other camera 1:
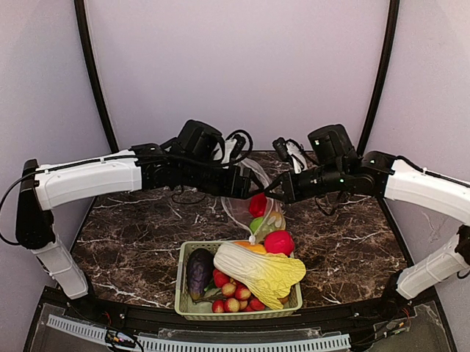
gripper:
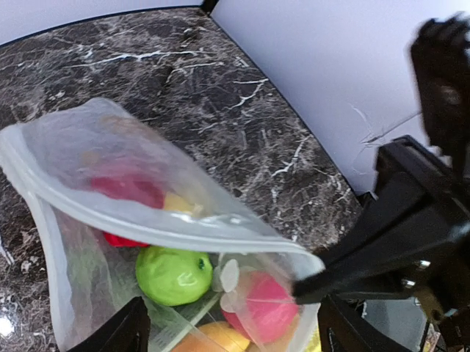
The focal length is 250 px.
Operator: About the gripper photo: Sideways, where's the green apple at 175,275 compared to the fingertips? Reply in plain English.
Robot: Roughly 52 millimetres to the left.
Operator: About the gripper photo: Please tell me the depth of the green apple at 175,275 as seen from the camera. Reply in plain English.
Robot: 218 millimetres, roughly.
